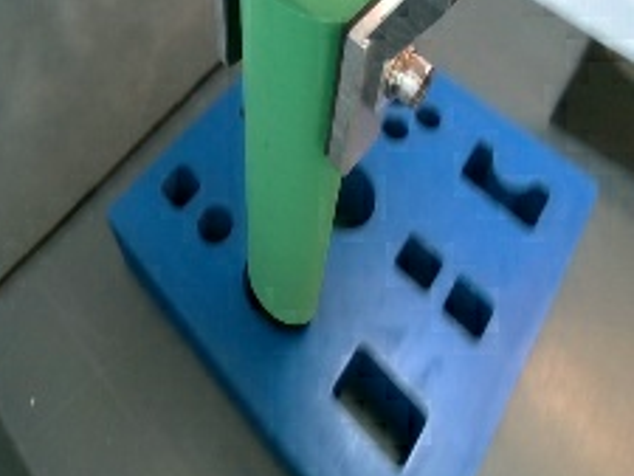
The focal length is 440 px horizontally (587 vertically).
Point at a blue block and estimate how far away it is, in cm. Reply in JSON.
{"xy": [387, 409], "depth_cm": 25.8}
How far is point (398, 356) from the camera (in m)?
0.237
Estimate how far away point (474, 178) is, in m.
0.319
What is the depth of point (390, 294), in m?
0.254
